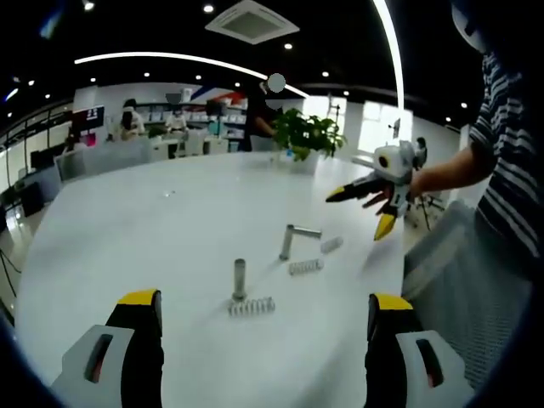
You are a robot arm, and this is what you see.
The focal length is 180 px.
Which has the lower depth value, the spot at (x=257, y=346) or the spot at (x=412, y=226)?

That's the spot at (x=257, y=346).

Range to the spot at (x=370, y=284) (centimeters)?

The depth is 23.0 cm.

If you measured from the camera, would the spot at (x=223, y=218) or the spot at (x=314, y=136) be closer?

The closer one is the spot at (x=223, y=218).

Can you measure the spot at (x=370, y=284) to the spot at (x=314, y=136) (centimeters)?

I'd say 72.2 cm.

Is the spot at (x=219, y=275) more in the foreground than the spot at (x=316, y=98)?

Yes.

